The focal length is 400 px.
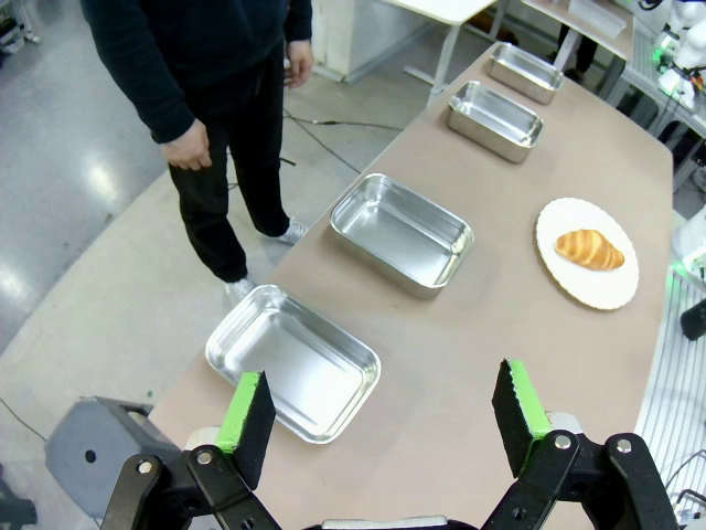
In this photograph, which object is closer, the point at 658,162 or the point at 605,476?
the point at 605,476

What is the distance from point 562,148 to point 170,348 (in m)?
1.413

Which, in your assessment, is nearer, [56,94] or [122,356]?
[122,356]

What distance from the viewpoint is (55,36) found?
8.046 ft

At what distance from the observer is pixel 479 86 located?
2.446ft

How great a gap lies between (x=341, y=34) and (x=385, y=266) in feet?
6.074

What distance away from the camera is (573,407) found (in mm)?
493

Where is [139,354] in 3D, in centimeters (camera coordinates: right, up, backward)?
(-81.3, -32.0, -135.4)

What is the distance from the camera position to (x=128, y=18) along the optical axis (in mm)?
430

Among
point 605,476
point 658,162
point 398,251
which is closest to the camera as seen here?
point 605,476

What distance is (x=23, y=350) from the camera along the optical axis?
1278 mm

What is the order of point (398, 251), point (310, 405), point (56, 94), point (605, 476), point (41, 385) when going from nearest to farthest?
point (605, 476) → point (310, 405) → point (398, 251) → point (41, 385) → point (56, 94)

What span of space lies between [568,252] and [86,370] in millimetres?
1621

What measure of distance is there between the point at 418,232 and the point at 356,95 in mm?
1755

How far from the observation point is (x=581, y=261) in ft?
1.921

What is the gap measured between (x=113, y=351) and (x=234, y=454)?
5.114 ft

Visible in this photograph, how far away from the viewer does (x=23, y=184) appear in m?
1.661

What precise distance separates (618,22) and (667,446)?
1.713m

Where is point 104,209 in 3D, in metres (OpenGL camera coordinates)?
(-1.184, 0.294, -1.637)

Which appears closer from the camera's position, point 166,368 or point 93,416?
point 93,416

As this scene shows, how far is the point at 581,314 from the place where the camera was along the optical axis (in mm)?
567

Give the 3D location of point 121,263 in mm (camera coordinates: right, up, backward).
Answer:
(-991, 33, -1521)

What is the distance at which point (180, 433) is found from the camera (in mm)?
433
